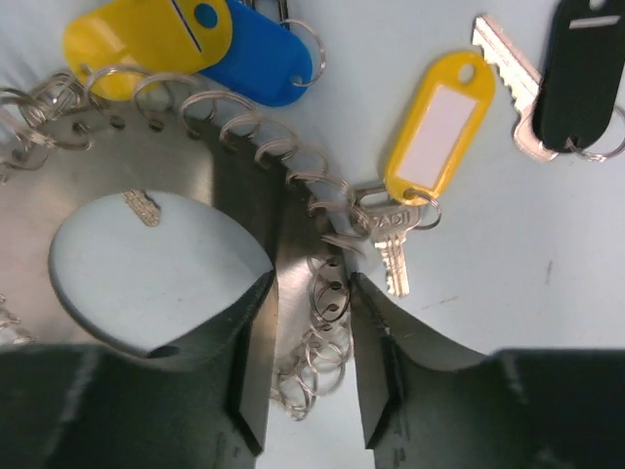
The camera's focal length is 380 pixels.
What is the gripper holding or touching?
A small metal ring on the ring-edged plate
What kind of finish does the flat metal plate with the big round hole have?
Shiny, smooth metal
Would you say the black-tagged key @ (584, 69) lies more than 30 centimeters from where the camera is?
No
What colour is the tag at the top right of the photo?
The tag at the top right is black.
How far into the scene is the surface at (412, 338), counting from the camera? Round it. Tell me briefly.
Around 8 centimeters.
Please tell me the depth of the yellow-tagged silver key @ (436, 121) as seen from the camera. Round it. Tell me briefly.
Close to 13 centimeters.
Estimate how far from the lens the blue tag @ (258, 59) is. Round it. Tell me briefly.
Maybe 11 centimeters.
